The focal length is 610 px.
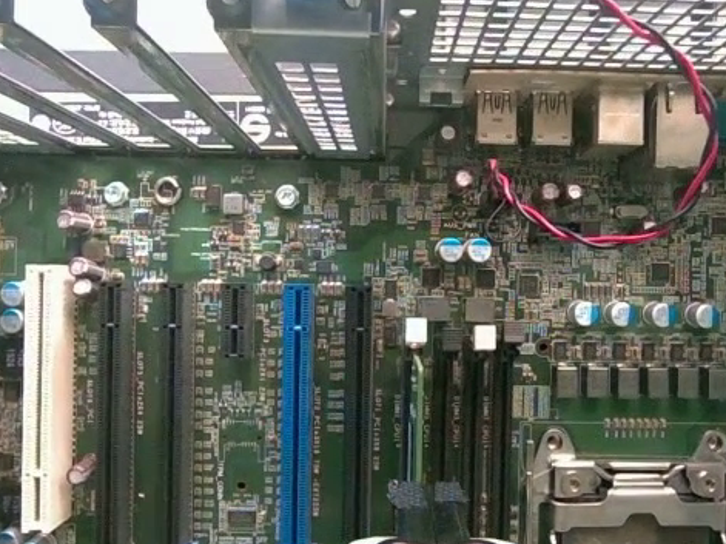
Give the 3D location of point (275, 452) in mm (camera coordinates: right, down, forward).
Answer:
(-30, 62, 211)

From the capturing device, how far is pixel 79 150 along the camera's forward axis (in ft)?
0.686

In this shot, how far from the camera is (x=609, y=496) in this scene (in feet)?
0.651

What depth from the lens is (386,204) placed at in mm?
210

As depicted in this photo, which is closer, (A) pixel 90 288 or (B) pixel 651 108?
(B) pixel 651 108

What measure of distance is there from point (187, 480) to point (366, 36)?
0.543ft

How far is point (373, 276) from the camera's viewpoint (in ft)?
0.689

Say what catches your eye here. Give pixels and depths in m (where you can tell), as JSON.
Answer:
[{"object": "dark green motherboard", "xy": [213, 207], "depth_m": 0.211}, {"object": "twisted red-and-black wire", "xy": [655, 37]}]

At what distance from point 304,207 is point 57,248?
0.086 m

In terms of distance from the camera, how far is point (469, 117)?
7.96 inches

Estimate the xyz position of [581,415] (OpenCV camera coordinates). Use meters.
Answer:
(0.076, 0.050, 0.207)

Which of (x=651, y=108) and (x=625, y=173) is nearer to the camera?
(x=651, y=108)

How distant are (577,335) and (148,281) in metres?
0.149

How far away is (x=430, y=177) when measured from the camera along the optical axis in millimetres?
210

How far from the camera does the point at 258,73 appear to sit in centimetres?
12.1

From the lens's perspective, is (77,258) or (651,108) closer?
(651,108)

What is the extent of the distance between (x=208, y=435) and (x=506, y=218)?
12.7 cm

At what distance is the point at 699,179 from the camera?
0.105 metres
